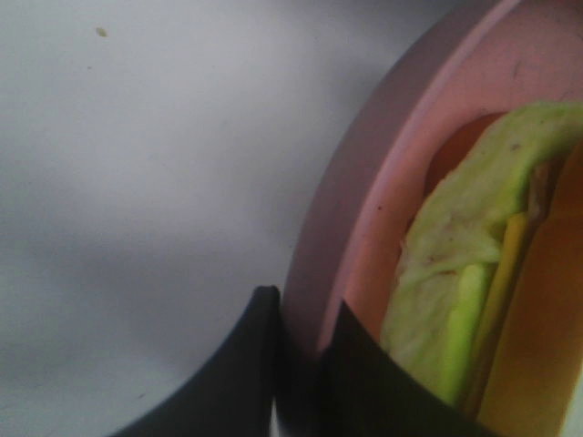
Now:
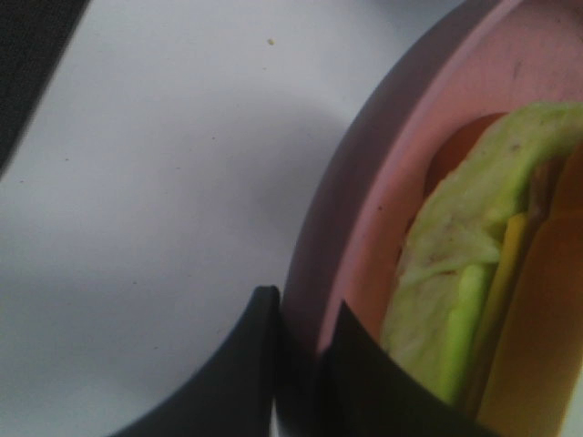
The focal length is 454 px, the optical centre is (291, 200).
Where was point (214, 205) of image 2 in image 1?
[4, 248]
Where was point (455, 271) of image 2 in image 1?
moved
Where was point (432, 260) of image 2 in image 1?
moved
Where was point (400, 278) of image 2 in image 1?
moved
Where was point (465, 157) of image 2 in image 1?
moved
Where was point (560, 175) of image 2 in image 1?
moved
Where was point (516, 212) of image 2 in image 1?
moved
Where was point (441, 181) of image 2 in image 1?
moved
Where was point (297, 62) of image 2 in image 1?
[155, 70]
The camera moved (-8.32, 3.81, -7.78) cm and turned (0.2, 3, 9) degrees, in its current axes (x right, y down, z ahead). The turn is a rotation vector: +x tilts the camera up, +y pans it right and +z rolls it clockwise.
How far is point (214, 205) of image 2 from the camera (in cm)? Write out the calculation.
Same point in image 1: (4, 248)
Lens distortion: small
Without the rotation = (4, 248) rotated by (-0.2, -3, -9) degrees = (-19, 299)
Parallax in x = -19 - 214 = -233 px
Pixels from centre = -19 - 291 = -310 px
Depth = (focal length * move right - pixels from centre * move ahead) / parallax = (454 * (-8.32) - (-310) * (-7.78)) / (-233) = (-3777.28 - 2411.8) / (-233) = -6189.08 / (-233) = 26.6 cm
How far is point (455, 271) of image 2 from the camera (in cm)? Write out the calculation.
Same point in image 1: it moved, so can't triangulate
Depth ~ 11.8 cm
